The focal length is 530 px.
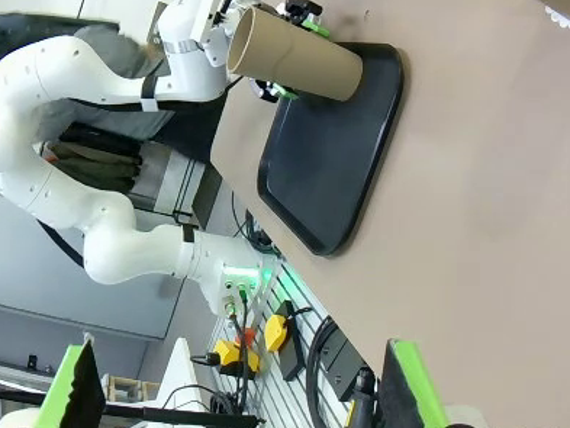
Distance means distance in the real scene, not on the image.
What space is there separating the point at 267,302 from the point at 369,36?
60.8 centimetres

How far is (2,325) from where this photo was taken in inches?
174.05

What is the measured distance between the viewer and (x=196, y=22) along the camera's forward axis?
744 mm

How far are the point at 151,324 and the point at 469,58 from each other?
14.808 ft

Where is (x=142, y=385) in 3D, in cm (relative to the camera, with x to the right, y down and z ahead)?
(-100.7, 124.6, 357.8)

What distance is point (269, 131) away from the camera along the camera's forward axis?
36.14 inches

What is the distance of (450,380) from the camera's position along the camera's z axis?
1.320ft

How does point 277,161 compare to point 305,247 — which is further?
point 277,161

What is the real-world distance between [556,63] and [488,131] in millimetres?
87

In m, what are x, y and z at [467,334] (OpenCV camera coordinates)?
(0.148, 0.096, 0.400)

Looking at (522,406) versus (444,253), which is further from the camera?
(444,253)

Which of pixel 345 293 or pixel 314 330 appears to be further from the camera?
pixel 314 330

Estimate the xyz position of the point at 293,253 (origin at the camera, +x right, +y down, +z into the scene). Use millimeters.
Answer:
(12, 53, 717)

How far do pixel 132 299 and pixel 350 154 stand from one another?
13.616ft

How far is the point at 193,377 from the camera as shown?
1271 mm

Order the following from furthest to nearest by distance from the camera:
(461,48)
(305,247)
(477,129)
1. (305,247)
2. (461,48)
3. (477,129)

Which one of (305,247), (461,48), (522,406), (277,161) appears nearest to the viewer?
(522,406)

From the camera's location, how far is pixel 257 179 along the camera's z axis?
3.042 ft

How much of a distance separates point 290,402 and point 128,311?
3888mm

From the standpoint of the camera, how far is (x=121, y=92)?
88.4 centimetres

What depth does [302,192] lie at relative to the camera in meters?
0.74

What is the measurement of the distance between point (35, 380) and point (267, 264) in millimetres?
4218

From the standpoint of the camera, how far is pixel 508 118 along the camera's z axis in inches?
16.03
